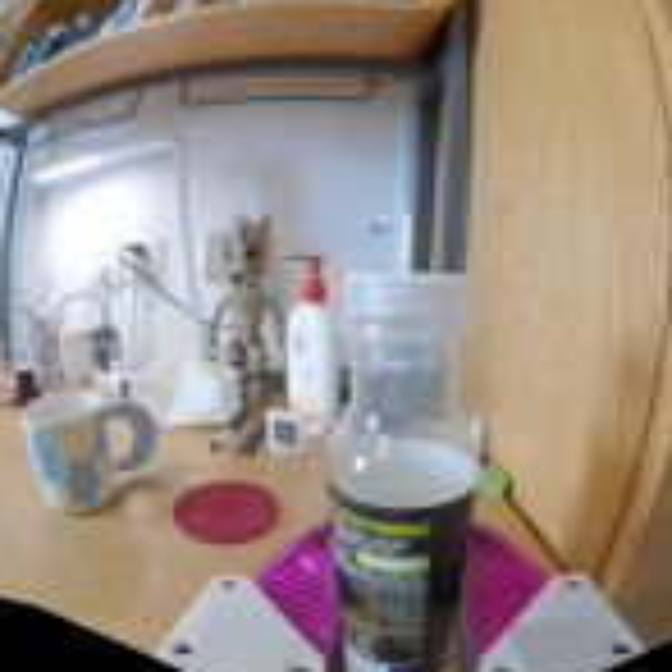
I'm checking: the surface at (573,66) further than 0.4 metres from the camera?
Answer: no
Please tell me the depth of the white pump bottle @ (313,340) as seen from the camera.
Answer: 43.0 centimetres
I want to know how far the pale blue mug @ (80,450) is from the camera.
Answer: 25.3 centimetres
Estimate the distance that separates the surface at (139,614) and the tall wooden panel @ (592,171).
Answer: 39.7 centimetres
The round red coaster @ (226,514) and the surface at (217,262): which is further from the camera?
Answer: the surface at (217,262)
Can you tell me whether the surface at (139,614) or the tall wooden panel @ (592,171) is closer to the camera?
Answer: the surface at (139,614)
